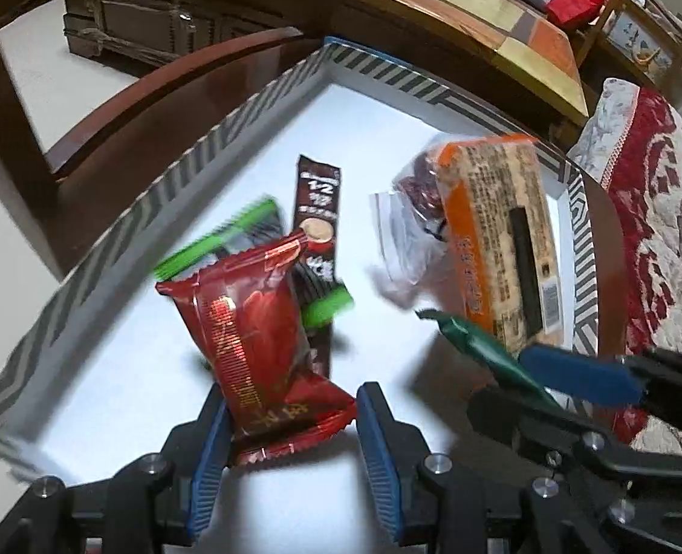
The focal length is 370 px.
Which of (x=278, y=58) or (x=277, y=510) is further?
(x=278, y=58)

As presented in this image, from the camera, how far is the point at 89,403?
120 mm

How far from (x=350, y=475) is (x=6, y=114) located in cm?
23.5

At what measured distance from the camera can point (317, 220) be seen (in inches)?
7.23

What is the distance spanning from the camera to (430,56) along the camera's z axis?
497 millimetres

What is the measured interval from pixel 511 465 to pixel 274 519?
11.5 cm

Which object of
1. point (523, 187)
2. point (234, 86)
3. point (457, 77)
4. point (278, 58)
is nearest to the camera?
point (523, 187)

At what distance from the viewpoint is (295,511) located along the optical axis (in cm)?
12.2

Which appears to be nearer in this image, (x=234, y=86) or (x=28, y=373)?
(x=28, y=373)

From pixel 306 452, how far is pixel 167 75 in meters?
0.285

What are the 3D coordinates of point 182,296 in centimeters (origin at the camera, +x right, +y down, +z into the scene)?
(-4.7, 0.6, 10.3)

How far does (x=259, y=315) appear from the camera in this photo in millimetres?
102

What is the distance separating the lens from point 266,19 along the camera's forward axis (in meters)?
0.572

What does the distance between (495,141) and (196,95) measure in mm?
211

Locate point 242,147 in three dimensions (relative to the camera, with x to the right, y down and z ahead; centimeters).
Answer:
(-5.5, -7.6, 20.1)

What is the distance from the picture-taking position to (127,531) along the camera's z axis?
0.047 metres

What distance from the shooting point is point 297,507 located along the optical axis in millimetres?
123

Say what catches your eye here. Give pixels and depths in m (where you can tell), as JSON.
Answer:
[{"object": "red snack packet", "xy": [257, 340], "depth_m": 0.101}, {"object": "white tray", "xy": [154, 195], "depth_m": 0.143}, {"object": "green-edged black packet", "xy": [239, 237], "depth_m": 0.142}, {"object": "orange cracker pack", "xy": [499, 237], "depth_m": 0.146}, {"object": "brown coffee stick", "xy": [317, 207], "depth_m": 0.189}, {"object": "clear bag", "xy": [405, 256]}]
